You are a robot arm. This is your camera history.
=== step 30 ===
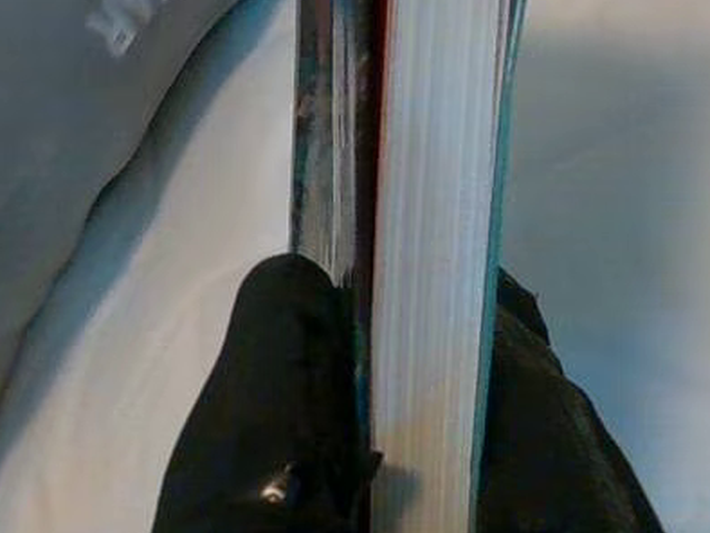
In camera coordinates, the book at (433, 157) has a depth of 6.2 centimetres.
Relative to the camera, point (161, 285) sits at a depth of 32.3 centimetres.
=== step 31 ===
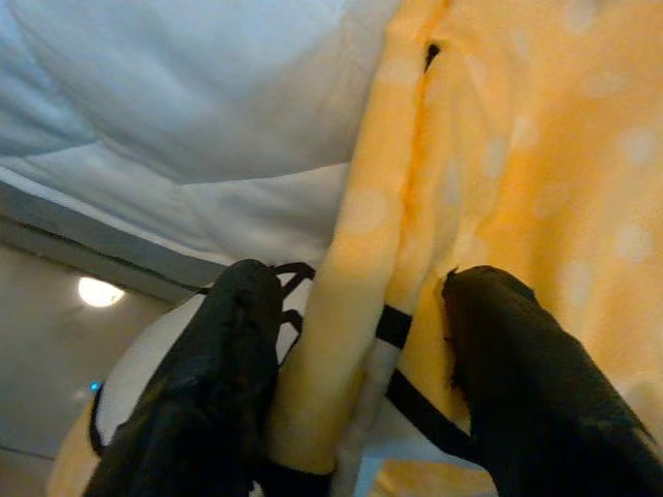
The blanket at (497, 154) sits 10.9 centimetres from the camera.
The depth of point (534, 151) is 11.5 centimetres.
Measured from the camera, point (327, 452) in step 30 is 6.3 centimetres away.
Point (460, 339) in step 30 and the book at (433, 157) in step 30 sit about 1.6 centimetres from each other.
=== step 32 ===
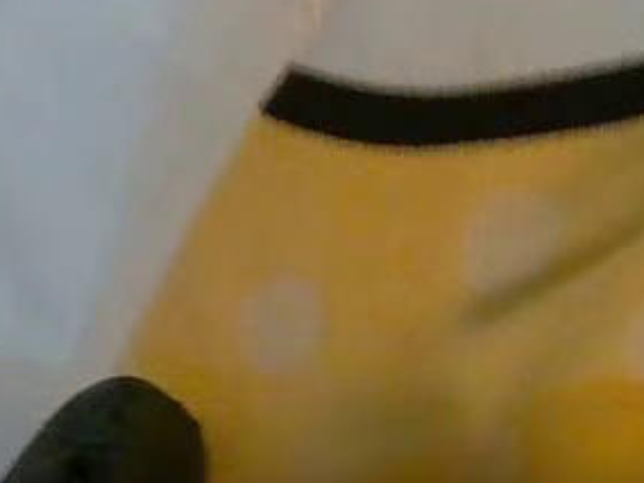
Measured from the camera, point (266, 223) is 10.5 centimetres away.
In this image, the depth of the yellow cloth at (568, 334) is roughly 10.2 centimetres.
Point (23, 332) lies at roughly 11.7 centimetres from the camera.
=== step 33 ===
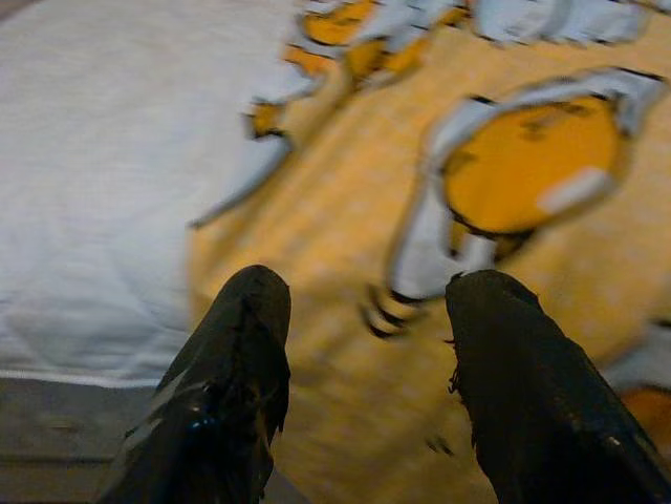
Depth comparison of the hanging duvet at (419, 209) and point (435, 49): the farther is point (435, 49).
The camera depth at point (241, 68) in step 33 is 55.2 centimetres.
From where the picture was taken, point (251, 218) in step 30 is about 32.0 centimetres away.
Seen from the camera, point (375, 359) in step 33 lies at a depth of 31.8 centimetres.
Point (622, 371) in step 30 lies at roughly 21.9 centimetres from the camera.
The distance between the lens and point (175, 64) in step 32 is 11.4 centimetres.
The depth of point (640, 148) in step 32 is 10.1 centimetres.
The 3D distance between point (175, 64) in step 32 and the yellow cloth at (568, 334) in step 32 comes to 5.6 centimetres.
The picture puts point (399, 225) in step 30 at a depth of 6.2 centimetres.
